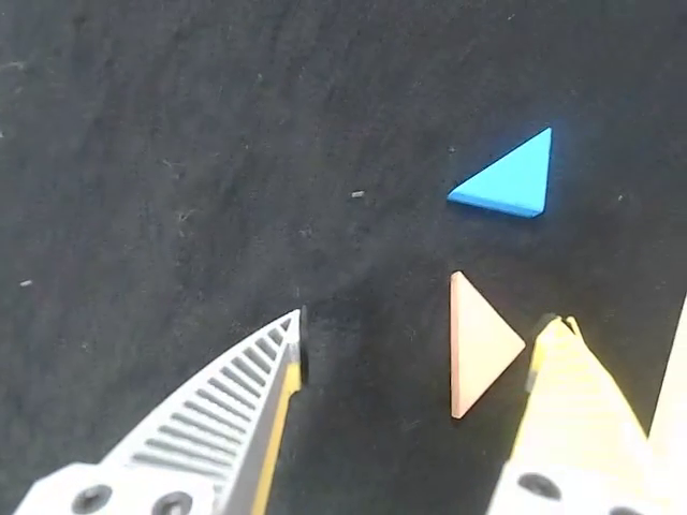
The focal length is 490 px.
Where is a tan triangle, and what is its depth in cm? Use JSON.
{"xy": [478, 343], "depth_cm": 16.5}
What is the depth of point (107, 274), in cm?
16.1
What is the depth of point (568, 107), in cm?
19.4
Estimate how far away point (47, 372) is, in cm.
15.4
